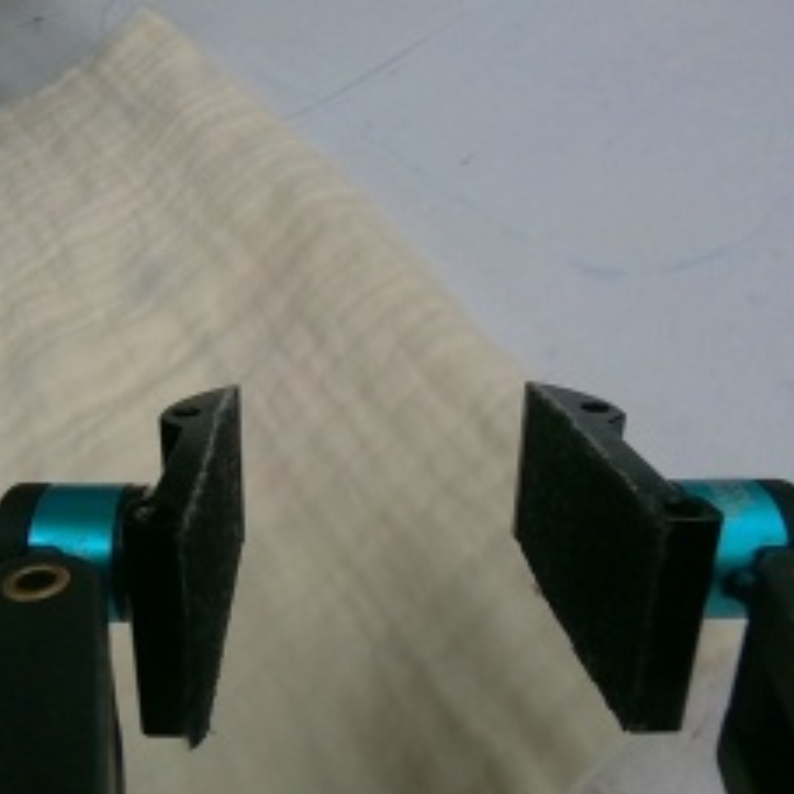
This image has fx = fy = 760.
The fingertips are 5.3 centimeters off the table.
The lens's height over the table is 14.9 centimeters.
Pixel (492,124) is 0.0 centimeters above the table.
